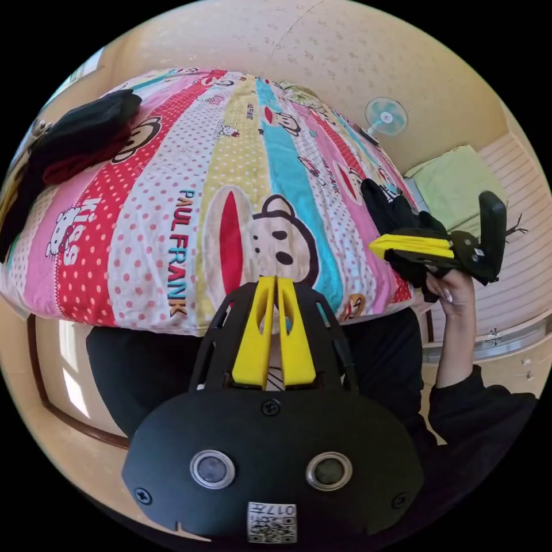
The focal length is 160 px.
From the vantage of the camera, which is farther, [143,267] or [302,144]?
[302,144]

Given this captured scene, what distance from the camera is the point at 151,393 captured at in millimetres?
137

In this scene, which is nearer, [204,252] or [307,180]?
[204,252]

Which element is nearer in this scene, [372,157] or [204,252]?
[204,252]

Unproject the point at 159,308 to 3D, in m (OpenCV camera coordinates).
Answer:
(-0.148, 0.033, 0.171)

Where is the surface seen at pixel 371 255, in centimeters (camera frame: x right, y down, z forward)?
(22.5, -6.4, 35.0)

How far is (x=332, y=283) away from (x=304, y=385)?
230 mm

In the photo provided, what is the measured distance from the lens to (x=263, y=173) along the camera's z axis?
11.30 inches

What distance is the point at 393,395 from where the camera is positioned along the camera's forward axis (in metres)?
0.302

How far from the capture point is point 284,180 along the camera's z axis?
308 millimetres

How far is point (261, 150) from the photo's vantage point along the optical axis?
0.315 metres

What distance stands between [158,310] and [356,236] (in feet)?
1.334

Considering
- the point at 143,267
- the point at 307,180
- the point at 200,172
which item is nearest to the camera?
the point at 143,267

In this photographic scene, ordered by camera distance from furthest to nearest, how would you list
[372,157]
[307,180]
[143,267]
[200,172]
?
[372,157], [307,180], [200,172], [143,267]

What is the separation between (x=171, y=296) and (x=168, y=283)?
0.016 m

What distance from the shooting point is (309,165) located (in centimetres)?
38.9

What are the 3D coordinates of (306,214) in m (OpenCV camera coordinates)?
(0.057, -0.133, 0.299)

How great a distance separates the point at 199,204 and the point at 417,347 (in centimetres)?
66.1

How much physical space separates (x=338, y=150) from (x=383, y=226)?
1.399ft

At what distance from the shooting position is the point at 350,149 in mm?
603

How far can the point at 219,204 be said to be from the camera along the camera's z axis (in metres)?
0.225

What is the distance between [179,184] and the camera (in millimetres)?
205

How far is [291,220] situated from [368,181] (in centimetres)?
42.7
